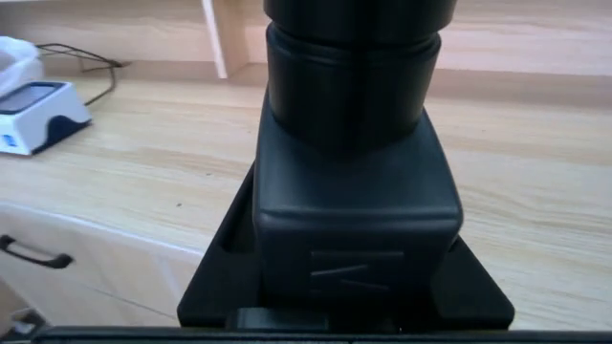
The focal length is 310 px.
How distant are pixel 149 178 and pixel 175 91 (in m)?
0.281

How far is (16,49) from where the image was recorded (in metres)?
0.575

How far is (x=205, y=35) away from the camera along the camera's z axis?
679 millimetres

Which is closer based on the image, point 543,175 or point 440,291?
point 440,291

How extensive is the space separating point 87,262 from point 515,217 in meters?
0.441

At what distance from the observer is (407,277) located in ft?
0.221

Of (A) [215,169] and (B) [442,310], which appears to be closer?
(B) [442,310]

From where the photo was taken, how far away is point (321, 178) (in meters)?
0.063

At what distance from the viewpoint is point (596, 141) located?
0.342m

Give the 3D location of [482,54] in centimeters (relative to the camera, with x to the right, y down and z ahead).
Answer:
(28.4, -19.2, 49.7)

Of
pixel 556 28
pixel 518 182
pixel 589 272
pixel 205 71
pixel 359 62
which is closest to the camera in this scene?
pixel 359 62

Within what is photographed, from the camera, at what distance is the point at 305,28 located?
2.10 inches

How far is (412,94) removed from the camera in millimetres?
62

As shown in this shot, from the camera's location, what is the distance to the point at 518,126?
1.234ft

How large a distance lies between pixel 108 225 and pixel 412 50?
332 mm

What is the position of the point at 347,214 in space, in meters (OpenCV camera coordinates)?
(0.008, 0.007, 0.058)

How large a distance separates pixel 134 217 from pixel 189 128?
0.179m
